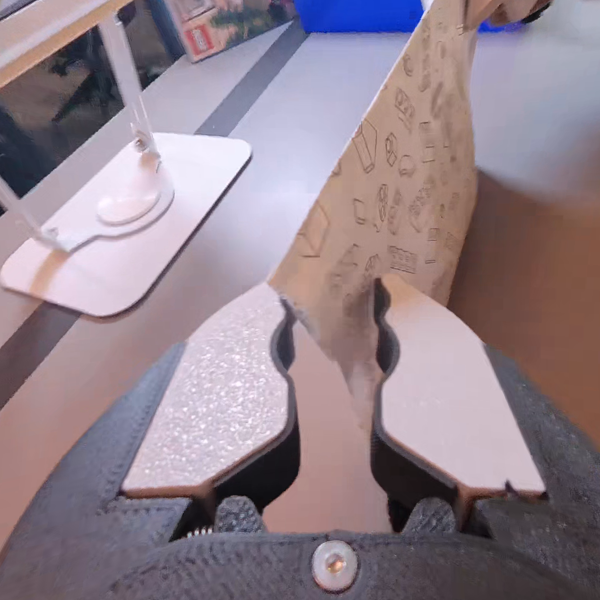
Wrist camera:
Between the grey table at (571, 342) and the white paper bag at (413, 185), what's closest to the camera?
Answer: the white paper bag
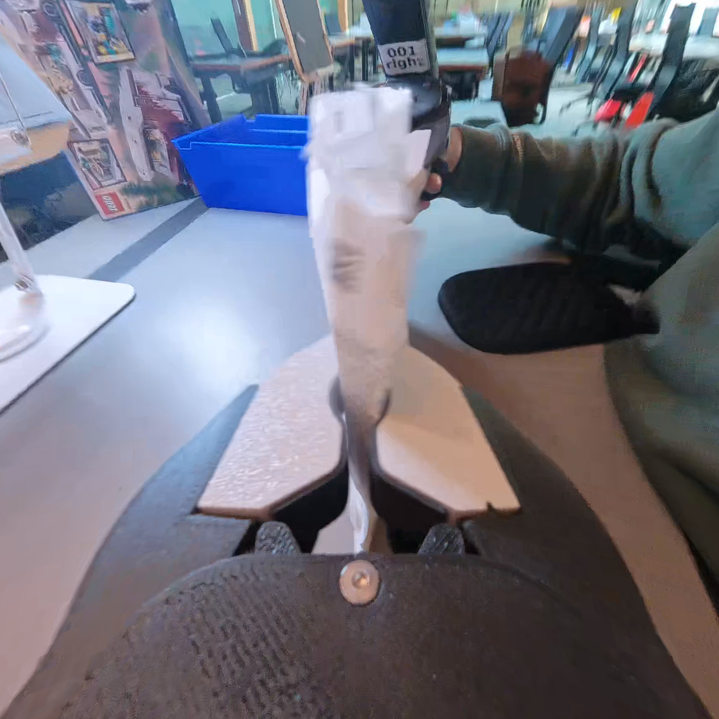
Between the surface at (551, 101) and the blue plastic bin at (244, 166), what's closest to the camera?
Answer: the blue plastic bin at (244, 166)
